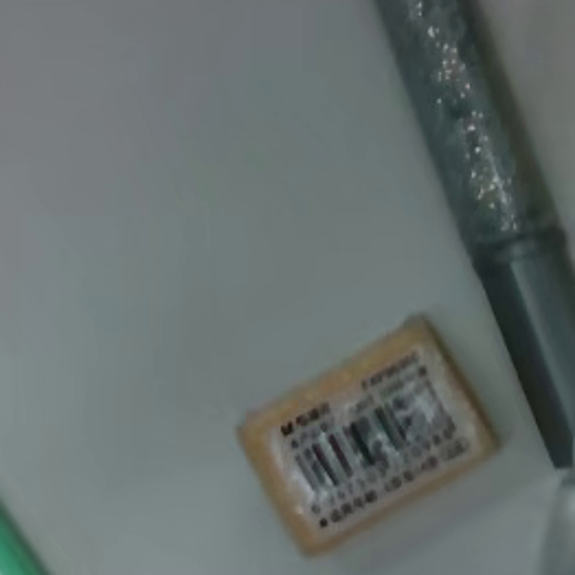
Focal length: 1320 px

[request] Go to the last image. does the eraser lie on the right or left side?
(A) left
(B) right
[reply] B
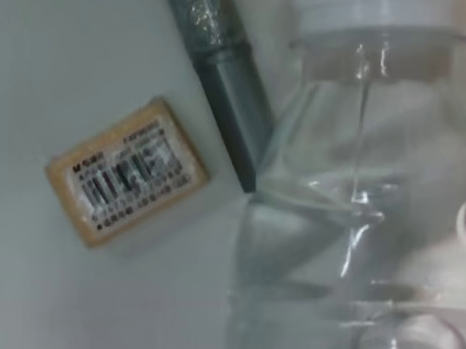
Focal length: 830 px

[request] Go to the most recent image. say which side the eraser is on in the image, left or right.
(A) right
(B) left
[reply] B
